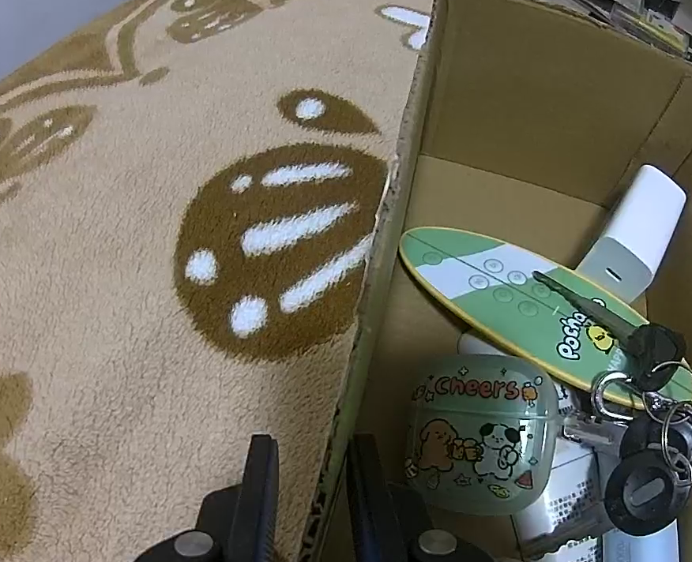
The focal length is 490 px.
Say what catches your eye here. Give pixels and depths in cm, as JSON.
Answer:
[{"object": "green oval board", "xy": [483, 276], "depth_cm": 19.6}, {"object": "white charger", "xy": [637, 237], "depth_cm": 17.0}, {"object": "beige flower-patterned blanket", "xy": [41, 284], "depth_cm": 21.1}]

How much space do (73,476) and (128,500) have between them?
0.027 m

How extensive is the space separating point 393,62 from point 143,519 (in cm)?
29.9

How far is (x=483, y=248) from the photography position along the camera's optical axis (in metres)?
0.209

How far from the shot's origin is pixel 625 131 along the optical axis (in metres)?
0.195

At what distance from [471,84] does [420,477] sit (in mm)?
164

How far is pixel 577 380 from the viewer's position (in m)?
0.156

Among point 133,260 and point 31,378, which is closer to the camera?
point 31,378

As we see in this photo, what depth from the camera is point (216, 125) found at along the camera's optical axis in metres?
0.269

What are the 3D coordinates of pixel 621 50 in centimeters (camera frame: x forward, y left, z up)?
(16.2, -11.4, 9.7)

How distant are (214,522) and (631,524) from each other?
0.133m

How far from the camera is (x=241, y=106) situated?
27.7 cm

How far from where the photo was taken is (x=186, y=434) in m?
0.178

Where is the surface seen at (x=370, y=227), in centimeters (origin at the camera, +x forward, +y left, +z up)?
(23.0, -1.2, 2.5)

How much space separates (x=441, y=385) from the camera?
0.528ft

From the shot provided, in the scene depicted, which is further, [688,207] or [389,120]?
[389,120]

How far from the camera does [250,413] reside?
18.4 cm

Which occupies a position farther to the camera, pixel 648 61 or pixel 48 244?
pixel 48 244
